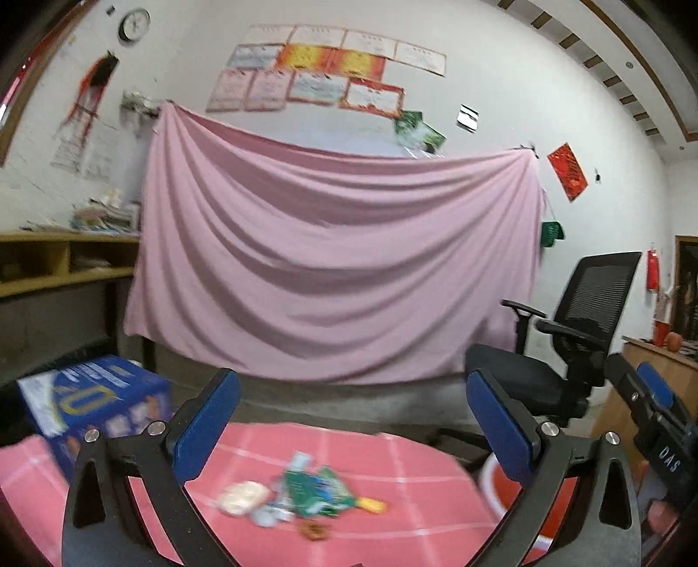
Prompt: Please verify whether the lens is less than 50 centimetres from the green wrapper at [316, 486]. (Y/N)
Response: Y

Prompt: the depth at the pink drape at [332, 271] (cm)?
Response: Roughly 98.7 centimetres

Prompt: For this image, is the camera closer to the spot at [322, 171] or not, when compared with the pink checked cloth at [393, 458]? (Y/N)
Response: N

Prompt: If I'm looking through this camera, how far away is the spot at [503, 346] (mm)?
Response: Roughly 1082 millimetres

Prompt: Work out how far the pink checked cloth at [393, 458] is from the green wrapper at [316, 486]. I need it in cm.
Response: Roughly 12.3 centimetres

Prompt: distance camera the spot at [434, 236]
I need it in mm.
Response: Roughly 1019 millimetres

